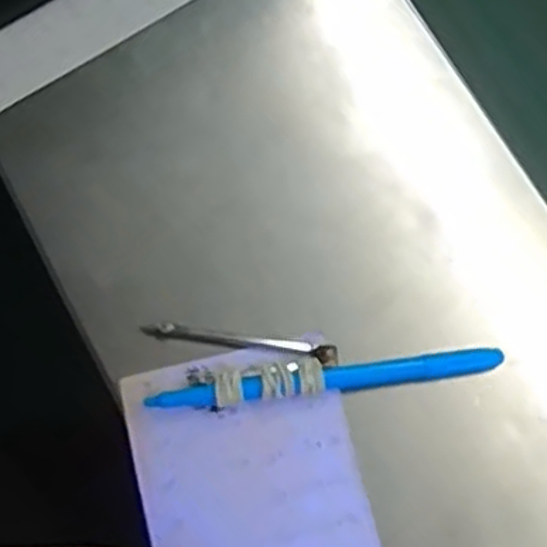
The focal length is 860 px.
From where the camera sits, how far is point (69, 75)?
0.458 metres

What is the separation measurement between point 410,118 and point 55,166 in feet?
0.613

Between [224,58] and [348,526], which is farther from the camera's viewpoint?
[224,58]

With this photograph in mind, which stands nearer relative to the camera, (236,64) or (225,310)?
(225,310)

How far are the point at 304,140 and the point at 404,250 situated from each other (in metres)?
0.079

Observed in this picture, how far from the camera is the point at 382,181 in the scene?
43.7 centimetres

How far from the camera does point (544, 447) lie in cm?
39.5

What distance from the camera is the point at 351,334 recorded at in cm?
40.8

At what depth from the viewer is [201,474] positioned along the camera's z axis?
39.4cm

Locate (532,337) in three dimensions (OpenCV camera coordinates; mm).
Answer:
(126, 31, 416)

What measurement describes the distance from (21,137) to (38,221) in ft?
0.161

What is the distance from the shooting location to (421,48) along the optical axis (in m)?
0.470

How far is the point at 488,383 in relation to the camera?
1.333ft

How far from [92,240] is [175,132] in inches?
2.84

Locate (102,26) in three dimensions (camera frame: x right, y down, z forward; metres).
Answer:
(-0.091, -0.132, 0.464)

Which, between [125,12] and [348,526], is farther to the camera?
[125,12]

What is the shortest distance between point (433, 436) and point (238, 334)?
10.4 cm

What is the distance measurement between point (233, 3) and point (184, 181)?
0.108 meters

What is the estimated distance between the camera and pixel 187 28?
46.8 cm

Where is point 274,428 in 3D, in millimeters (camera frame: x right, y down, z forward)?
(1, 72, 398)

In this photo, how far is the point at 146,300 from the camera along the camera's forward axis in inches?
16.58
